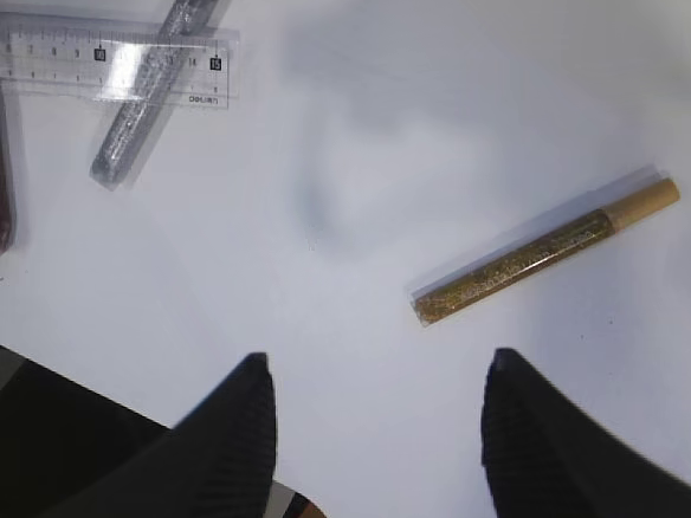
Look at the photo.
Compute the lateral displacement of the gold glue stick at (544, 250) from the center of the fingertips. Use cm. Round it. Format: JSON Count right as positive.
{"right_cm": 8}
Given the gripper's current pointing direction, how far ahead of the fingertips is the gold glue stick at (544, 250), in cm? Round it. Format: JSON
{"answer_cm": 14}
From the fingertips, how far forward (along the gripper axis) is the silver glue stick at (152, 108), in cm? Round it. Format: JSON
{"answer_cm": 17}
